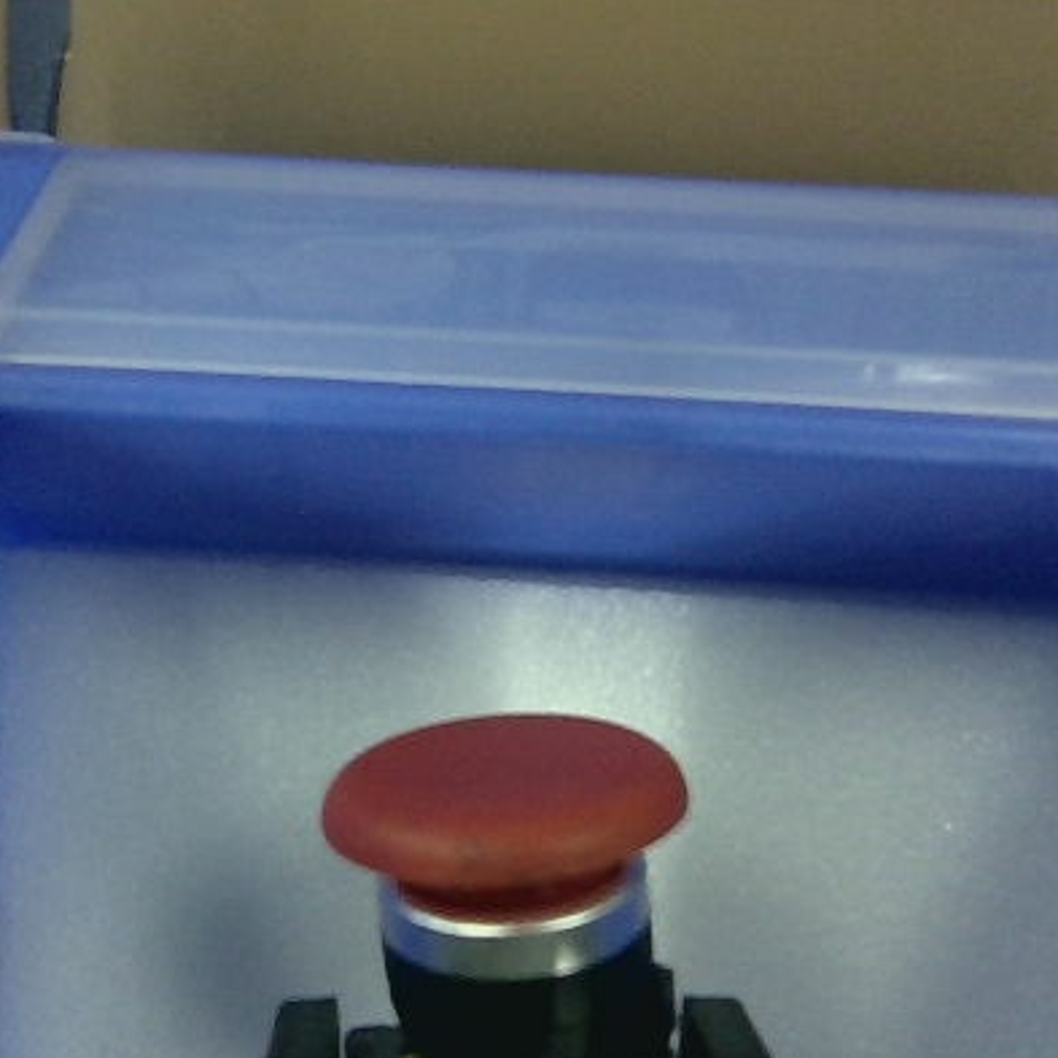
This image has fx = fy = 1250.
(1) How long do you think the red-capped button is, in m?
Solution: approx. 0.040m
